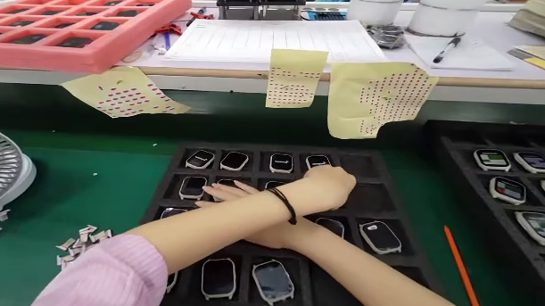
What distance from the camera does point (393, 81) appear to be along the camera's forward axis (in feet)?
1.162

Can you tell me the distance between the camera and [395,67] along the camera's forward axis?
12.91 inches

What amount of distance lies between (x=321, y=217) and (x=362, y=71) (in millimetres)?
266

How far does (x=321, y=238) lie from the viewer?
354 mm

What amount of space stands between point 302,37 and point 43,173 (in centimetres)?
53.2

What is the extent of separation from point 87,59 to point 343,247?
0.411 metres

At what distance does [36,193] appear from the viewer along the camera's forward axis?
0.443 meters

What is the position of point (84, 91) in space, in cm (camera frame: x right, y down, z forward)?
(-28.4, -12.2, 39.0)

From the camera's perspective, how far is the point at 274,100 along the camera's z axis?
393 mm

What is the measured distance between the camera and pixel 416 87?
1.191 feet

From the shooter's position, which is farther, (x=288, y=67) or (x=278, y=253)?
(x=278, y=253)

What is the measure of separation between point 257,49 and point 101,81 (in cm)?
23.3

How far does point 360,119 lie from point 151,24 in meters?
0.378

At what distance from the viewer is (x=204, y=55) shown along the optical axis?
0.366 m

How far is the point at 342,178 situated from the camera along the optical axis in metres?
0.374

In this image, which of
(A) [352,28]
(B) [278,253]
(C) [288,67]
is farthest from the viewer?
(A) [352,28]

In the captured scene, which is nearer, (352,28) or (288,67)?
(288,67)

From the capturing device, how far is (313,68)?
0.333 m

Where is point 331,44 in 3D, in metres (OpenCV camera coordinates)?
(0.087, -0.213, 0.401)

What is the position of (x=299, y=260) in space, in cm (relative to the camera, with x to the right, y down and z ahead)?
(3.0, 16.5, 37.5)

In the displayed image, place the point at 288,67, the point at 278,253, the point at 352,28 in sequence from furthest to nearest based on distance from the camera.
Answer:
the point at 352,28, the point at 278,253, the point at 288,67

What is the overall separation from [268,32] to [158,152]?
1.119 ft
